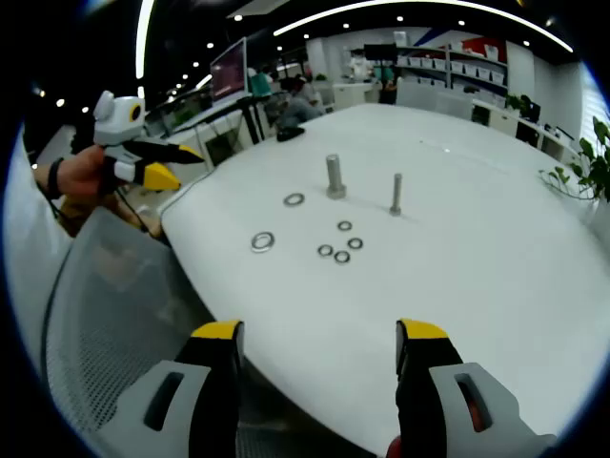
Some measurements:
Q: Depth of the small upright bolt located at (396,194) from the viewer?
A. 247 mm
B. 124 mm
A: A
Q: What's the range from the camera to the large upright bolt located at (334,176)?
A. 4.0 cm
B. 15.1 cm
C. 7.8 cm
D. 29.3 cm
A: D
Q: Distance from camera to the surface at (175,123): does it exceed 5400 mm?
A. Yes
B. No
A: B
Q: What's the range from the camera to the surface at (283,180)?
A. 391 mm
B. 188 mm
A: A
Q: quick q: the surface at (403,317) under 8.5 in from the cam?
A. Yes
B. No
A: A
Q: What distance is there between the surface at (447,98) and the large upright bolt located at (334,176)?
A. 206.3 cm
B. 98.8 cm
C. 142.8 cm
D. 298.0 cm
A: B
